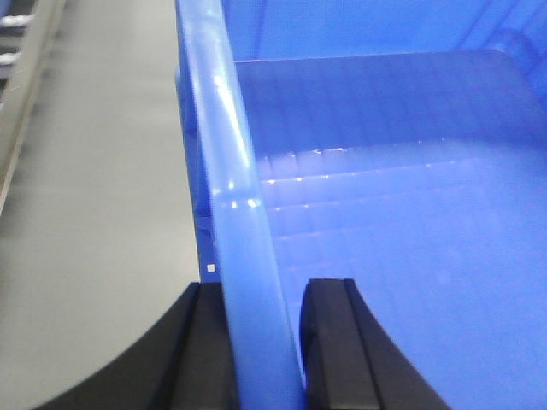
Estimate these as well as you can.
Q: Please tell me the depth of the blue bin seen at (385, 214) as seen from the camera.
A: Around 29.7 cm.
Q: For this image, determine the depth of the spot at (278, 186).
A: Around 29.1 cm.
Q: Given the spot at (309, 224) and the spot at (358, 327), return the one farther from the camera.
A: The spot at (309, 224).
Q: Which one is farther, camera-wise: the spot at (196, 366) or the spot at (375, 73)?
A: The spot at (375, 73).
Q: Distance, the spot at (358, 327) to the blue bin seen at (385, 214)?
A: Around 21.9 cm.
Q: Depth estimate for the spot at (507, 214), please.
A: Around 32.3 cm.
